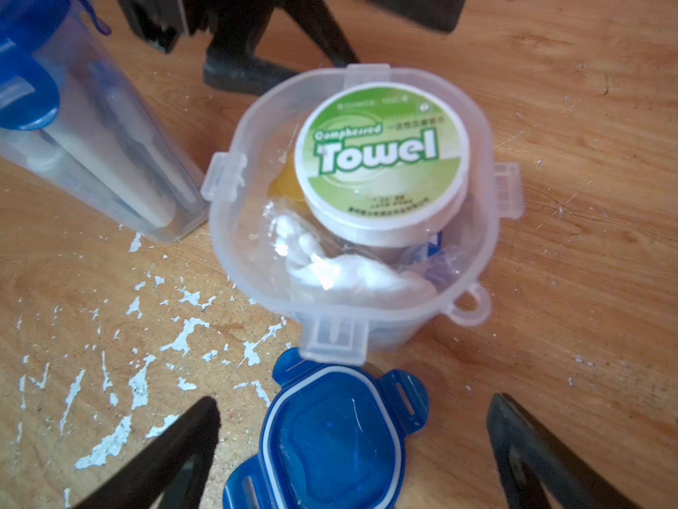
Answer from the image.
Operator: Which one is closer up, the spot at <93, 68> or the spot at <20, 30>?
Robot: spot at <20, 30>
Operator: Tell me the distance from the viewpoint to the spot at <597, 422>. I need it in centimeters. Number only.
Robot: 15.8
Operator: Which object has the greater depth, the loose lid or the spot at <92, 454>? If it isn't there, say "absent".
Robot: spot at <92, 454>
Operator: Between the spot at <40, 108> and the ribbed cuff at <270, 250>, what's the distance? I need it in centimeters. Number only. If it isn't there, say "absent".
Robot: absent
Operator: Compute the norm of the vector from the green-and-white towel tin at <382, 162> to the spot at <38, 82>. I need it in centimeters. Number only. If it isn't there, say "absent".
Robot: 15.2
